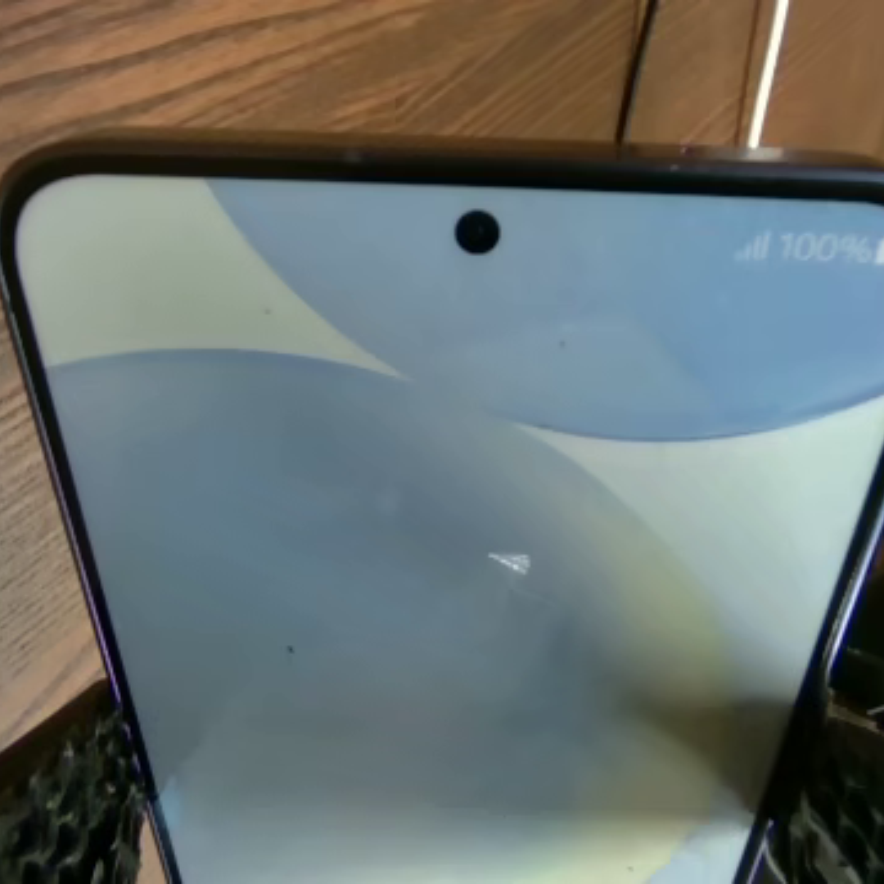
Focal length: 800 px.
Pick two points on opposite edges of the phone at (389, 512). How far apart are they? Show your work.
True size ~ 7.6 cm
Edges: (61, 504), (876, 526)
Size in pixels = sqrt((876 - 61)**2 + (526 - 504)**2) = 815 px
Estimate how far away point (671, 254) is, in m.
0.060
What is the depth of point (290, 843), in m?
0.097
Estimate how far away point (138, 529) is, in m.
0.075
